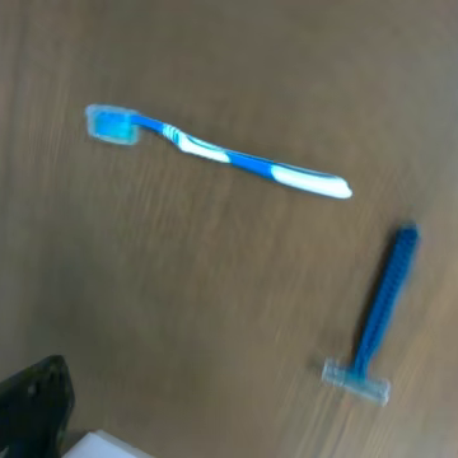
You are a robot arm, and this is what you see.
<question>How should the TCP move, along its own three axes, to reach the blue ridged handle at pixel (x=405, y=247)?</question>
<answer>84mm right / 48mm down / 160mm forward</answer>
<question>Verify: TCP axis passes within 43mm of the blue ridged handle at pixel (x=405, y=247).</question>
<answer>No</answer>
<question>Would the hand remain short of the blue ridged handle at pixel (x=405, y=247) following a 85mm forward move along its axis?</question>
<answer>Yes</answer>
